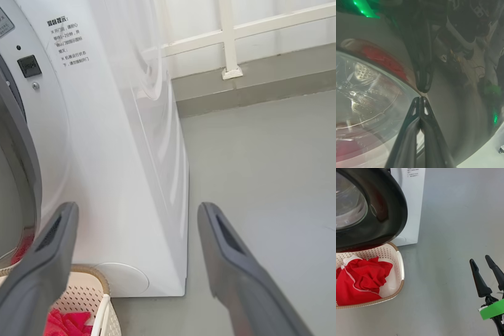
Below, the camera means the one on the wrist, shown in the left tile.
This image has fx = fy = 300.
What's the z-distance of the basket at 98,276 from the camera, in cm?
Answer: 49.2 centimeters
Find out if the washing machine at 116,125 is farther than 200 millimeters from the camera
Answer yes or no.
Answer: yes
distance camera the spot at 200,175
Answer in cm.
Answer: 92.4 centimeters
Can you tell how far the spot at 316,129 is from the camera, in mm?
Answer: 1001 millimeters
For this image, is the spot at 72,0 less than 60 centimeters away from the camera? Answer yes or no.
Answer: yes
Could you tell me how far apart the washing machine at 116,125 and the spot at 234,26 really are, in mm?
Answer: 1042 millimeters
